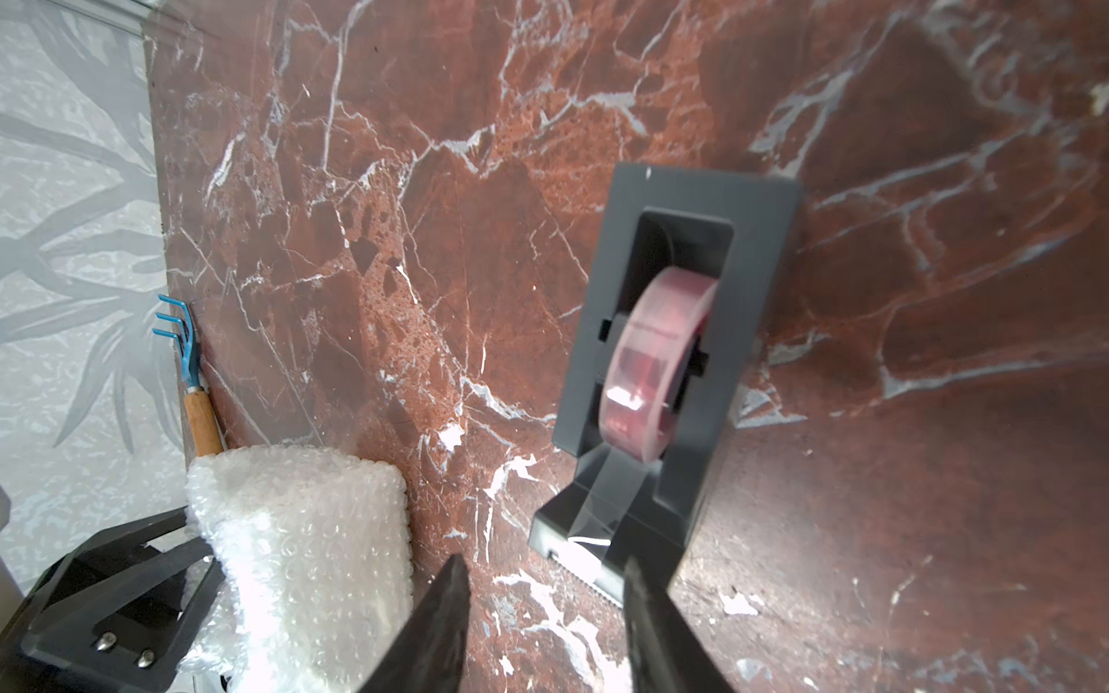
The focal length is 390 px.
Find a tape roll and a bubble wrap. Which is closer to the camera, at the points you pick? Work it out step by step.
Tape roll: at (660, 333), depth ≈ 8.8 cm
Bubble wrap: at (298, 513), depth ≈ 19.8 cm
Depths: 8.8 < 19.8
Closer: tape roll
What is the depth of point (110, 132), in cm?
50.5
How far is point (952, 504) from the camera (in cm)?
11.1
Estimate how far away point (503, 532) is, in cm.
21.3
